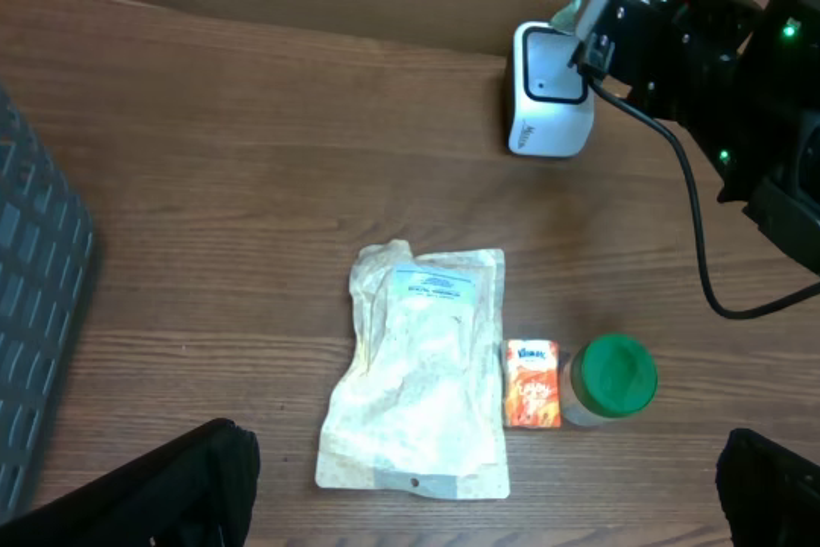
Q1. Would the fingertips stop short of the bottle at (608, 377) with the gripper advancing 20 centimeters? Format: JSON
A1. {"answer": true}

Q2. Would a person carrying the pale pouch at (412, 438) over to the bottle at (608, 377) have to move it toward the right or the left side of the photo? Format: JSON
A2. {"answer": "right"}

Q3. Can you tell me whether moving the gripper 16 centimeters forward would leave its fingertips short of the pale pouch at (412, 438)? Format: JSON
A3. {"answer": true}

